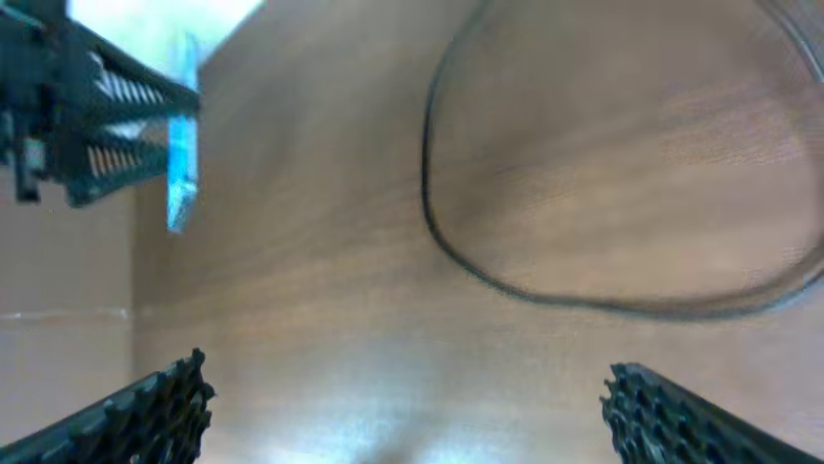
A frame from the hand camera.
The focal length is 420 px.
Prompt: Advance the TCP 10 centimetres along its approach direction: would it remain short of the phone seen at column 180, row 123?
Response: yes

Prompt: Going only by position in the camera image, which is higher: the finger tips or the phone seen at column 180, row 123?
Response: In the camera image, the phone seen at column 180, row 123 appears higher than the finger tips.

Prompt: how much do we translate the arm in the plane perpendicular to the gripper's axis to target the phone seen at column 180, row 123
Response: 15.8 centimetres left and 2.0 centimetres up, then it's aligned.

